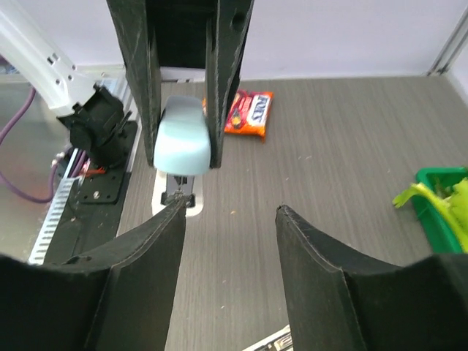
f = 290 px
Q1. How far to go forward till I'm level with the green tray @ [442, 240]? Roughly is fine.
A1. 4 in along the approach axis.

